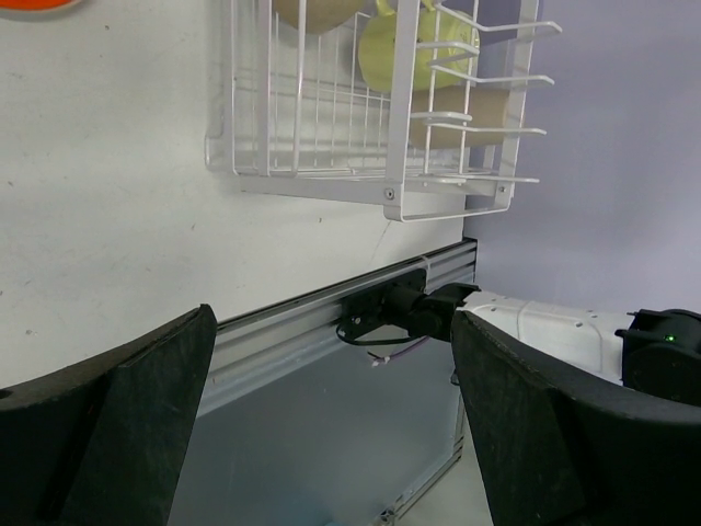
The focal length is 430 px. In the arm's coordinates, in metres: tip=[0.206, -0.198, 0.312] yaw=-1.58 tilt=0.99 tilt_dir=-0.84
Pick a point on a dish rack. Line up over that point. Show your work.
Dish rack: at (336, 132)
Going straight down, the gripper lands at: (66, 215)
Error right in the picture ≈ 0.308 m
Error up in the picture ≈ 0.070 m
Picture right, in the arm's axes = (cos(yaw), sin(yaw)) = (cos(-1.58), sin(-1.58)) = (-0.009, -1.000)
Picture up, in the arm's axes = (-sin(yaw), cos(yaw)) = (1.000, -0.009)
Move = error right · picture right + error up · picture up = 0.308 · (-0.009, -1.000) + 0.070 · (1.000, -0.009) = (0.067, -0.309) m
Target = tip + move = (0.206, -0.198) + (0.067, -0.309) = (0.273, -0.507) m
Distance to move = √(0.067² + (-0.309)²) = 0.316 m
Lined up already (within 0.02 m)? 0.316 ≥ 0.02, so no
